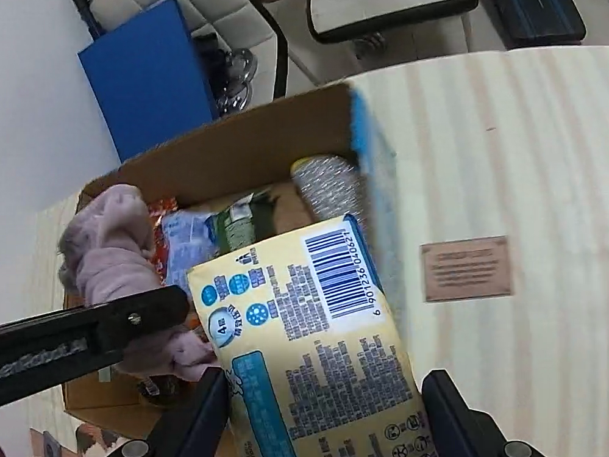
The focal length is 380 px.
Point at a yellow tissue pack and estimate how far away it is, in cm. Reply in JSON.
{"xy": [316, 352], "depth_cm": 10.8}
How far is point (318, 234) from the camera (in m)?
0.119
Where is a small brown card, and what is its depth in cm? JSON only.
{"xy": [469, 268], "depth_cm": 28.4}
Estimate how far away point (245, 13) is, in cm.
73.9
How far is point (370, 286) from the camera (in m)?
0.114
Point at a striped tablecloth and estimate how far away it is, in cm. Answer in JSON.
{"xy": [603, 230], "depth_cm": 24.1}
